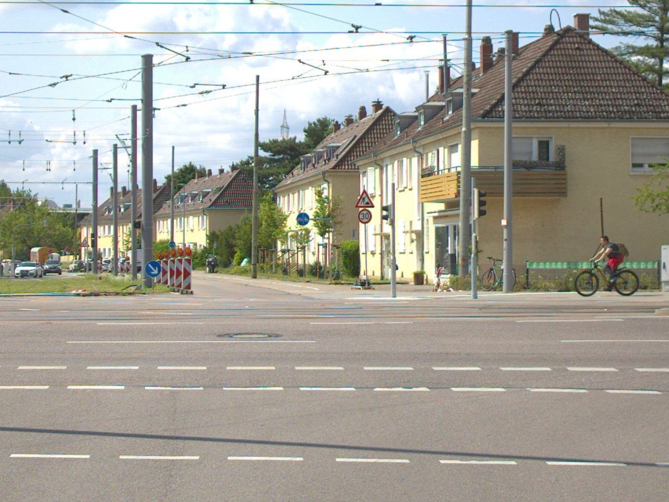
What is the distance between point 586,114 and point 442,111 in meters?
14.8

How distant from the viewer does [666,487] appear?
1037 cm

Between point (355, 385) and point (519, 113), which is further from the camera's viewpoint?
point (519, 113)

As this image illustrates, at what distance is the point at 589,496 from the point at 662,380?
22.4 feet

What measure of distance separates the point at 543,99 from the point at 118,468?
5458cm

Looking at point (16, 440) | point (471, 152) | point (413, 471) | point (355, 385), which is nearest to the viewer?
point (413, 471)

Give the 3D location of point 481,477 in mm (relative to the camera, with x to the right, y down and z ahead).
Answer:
(928, 1424, 10558)

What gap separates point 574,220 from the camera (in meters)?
63.5

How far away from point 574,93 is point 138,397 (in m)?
51.5

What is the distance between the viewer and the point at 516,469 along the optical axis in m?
11.0

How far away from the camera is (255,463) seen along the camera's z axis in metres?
10.9

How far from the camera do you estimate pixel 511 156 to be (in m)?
63.2

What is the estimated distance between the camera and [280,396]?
48.1 feet

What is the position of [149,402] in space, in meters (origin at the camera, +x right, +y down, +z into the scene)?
(-1.57, 1.28, 14.10)

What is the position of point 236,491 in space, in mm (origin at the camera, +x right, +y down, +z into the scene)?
(-579, 1414, 9857)

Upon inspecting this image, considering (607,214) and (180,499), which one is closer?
(180,499)

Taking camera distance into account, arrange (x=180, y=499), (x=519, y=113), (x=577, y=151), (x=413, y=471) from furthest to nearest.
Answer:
(x=577, y=151) → (x=519, y=113) → (x=413, y=471) → (x=180, y=499)

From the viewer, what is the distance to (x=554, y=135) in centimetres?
6357

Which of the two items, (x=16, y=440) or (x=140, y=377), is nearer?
(x=16, y=440)

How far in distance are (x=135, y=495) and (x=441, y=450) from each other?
9.63 ft

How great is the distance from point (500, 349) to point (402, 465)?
28.0 ft

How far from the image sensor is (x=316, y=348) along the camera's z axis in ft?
63.0

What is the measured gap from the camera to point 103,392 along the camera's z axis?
14851 mm
